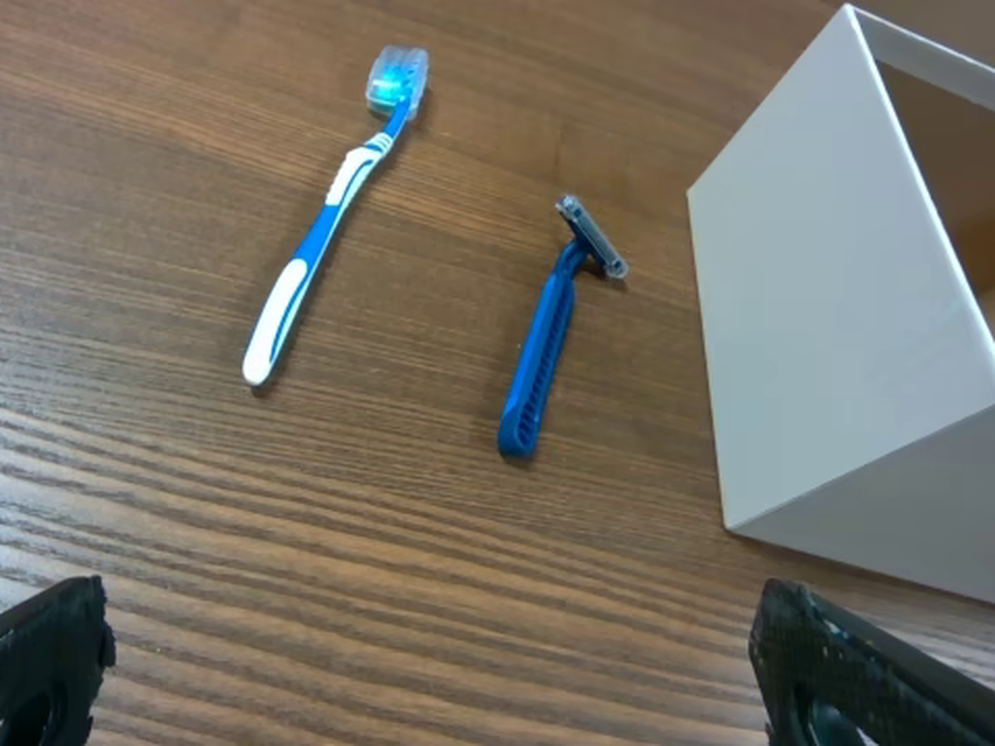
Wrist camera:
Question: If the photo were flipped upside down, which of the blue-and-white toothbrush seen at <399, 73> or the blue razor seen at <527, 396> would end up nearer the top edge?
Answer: the blue razor

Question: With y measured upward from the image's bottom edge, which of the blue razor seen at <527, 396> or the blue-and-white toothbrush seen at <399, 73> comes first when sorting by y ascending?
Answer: the blue razor

